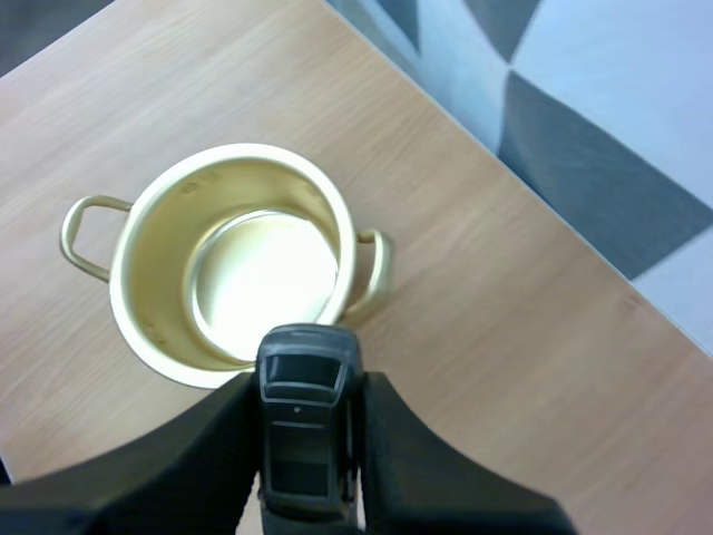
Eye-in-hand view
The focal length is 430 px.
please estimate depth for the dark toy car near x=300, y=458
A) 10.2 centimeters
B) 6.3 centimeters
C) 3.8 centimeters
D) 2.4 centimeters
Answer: A) 10.2 centimeters
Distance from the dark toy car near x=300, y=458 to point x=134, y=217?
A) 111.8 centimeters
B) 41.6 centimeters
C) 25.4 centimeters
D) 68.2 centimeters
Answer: C) 25.4 centimeters
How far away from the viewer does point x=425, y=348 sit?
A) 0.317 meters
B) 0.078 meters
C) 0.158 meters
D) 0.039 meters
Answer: A) 0.317 meters
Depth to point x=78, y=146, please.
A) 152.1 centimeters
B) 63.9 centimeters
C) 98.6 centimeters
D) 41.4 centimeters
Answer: D) 41.4 centimeters
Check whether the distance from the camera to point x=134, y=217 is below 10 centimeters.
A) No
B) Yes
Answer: A) No
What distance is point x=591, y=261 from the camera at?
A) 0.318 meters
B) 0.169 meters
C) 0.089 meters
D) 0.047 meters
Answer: A) 0.318 meters
